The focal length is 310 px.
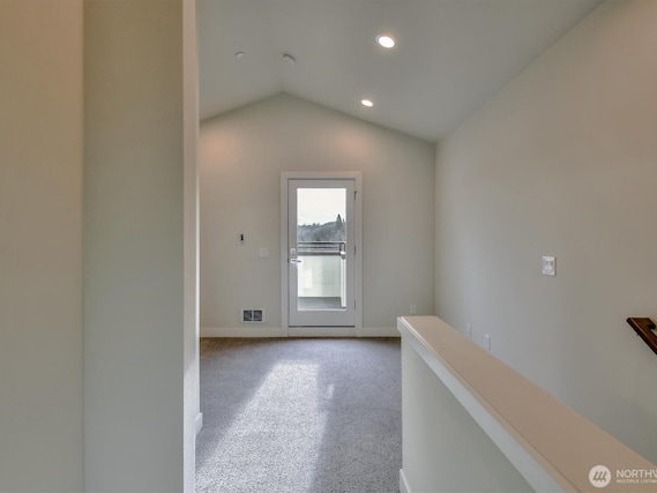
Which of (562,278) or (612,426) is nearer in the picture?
(612,426)

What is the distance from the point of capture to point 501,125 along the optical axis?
250cm

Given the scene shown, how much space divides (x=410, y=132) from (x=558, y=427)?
3.73m

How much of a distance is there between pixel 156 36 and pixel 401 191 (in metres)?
3.31

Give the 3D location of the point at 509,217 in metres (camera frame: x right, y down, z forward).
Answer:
(1.39, -0.22, 2.39)

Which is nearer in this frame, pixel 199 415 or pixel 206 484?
pixel 206 484

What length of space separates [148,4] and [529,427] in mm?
1561

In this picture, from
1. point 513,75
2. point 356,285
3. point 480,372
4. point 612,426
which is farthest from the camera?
point 356,285

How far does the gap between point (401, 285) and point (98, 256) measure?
11.3 feet

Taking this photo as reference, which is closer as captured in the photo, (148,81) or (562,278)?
(148,81)

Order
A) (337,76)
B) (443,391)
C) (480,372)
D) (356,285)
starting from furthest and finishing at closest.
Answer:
(356,285), (337,76), (443,391), (480,372)

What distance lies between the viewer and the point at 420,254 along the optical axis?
13.1 ft

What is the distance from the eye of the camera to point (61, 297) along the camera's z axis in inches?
37.5

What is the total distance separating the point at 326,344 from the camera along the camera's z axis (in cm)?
369

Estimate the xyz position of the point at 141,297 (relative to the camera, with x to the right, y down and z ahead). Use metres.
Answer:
(-0.63, 0.17, 1.03)

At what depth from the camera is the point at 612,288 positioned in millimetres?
1495

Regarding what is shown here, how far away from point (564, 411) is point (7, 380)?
1.33 meters

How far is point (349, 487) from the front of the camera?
5.14ft

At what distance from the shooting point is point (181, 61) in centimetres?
103

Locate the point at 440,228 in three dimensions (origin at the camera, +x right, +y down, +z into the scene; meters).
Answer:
(1.37, -0.23, 3.82)

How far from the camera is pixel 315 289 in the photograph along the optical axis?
402cm

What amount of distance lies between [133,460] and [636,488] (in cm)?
131

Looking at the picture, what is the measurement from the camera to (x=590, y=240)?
162 cm
